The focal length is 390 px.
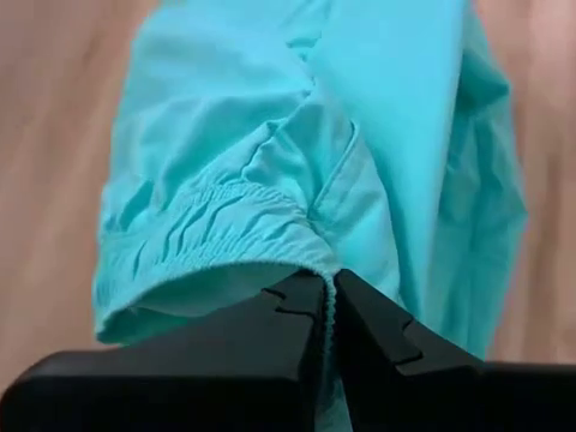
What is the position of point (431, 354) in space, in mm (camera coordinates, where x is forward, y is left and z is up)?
(61, -23, -22)

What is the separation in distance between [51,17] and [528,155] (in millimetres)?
474

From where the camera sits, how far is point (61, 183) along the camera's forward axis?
0.307m

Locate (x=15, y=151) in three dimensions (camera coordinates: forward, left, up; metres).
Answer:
(0.307, 0.218, 0.051)

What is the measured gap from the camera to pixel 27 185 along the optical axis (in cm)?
30.2

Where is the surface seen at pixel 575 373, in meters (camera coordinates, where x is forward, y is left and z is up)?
(0.035, -0.026, -0.014)

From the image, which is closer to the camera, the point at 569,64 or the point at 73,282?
the point at 73,282

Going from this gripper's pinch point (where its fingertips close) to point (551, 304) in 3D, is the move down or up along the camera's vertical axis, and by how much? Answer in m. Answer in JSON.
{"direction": "down", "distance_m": 0.061}

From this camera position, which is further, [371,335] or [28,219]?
[28,219]

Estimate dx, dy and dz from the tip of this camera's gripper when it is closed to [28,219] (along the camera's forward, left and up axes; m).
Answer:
(0.185, 0.209, 0.018)

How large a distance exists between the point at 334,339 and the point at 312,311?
2.0cm

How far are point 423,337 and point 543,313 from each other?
358 millimetres

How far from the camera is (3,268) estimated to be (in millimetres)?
283

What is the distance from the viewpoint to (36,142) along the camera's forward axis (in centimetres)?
31.2

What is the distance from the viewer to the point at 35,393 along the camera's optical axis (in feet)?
0.113

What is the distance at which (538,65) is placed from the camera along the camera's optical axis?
43.2cm

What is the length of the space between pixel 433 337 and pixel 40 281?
303 millimetres

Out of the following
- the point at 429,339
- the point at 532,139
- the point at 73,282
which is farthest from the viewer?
the point at 532,139

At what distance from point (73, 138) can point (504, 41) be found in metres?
0.453

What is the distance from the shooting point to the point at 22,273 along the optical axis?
284mm

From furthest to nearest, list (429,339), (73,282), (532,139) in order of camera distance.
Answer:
1. (532,139)
2. (73,282)
3. (429,339)

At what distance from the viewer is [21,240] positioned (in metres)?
0.290

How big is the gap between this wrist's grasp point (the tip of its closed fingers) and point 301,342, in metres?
0.046

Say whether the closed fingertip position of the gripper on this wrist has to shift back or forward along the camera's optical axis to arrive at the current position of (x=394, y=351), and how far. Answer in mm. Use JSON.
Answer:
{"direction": "back", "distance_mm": 47}

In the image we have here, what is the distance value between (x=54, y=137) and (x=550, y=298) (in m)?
0.457

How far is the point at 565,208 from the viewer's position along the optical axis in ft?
1.266

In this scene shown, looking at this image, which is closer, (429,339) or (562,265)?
(429,339)
